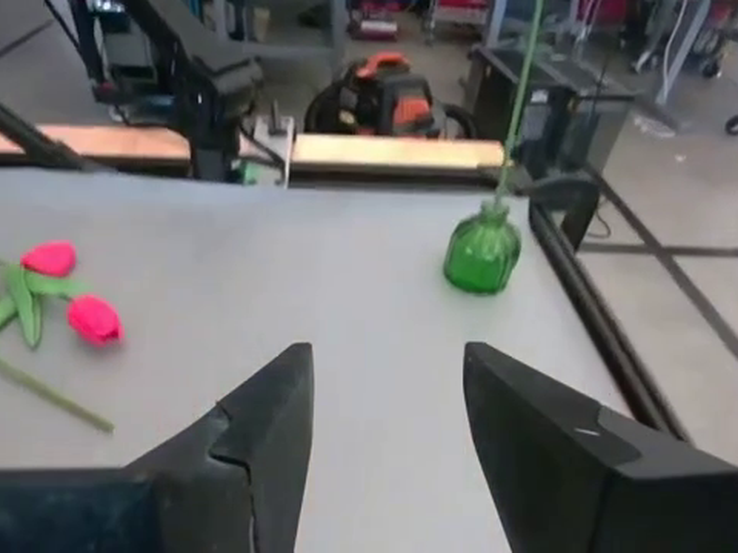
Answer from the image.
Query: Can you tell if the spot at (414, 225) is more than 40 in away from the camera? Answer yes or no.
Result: no
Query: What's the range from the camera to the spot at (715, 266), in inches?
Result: roughly 81.2 in
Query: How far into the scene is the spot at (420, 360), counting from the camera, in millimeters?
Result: roughly 413 mm
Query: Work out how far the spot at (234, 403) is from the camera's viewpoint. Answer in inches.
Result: roughly 2.9 in
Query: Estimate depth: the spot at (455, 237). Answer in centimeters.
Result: roughly 48.0 cm
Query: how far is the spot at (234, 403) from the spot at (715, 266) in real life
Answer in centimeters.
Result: roughly 244.2 cm
